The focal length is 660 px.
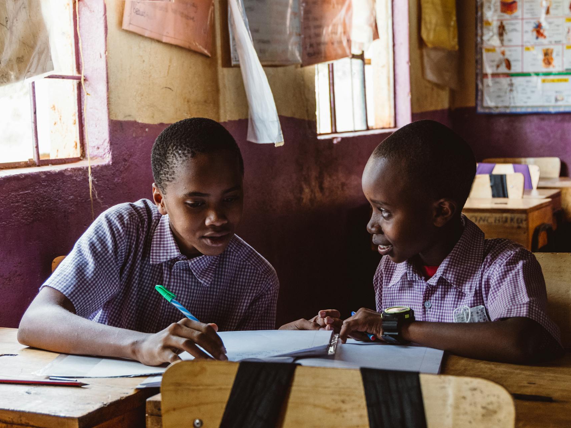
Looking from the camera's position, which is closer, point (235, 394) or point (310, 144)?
point (235, 394)

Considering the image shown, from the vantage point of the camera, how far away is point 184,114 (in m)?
2.64

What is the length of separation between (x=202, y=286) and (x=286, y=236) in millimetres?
1794

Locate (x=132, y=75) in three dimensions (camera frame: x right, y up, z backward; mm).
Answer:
(-543, 492, -2354)

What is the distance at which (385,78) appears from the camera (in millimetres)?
4822

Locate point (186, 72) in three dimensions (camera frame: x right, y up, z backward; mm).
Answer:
(-394, 566, -2640)

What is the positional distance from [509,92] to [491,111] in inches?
8.3

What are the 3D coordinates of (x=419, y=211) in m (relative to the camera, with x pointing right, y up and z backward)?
(0.31, 0.01, -1.53)

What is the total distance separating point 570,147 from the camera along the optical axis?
18.0ft

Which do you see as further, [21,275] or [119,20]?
[119,20]

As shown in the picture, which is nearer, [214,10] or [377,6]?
[214,10]

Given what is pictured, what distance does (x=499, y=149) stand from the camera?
18.8ft

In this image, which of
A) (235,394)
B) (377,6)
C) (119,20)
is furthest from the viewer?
(377,6)

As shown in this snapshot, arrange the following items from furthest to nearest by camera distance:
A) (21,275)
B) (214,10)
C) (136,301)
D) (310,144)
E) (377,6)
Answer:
1. (377,6)
2. (310,144)
3. (214,10)
4. (21,275)
5. (136,301)

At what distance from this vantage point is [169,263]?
162 centimetres

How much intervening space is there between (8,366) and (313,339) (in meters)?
0.59

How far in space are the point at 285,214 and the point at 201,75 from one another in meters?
0.95

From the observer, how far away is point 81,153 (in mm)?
2274

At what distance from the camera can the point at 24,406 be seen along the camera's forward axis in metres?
1.01

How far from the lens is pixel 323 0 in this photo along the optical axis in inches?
140

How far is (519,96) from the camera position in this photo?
559 cm

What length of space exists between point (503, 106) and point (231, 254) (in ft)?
14.9

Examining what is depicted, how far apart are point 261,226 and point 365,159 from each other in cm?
128
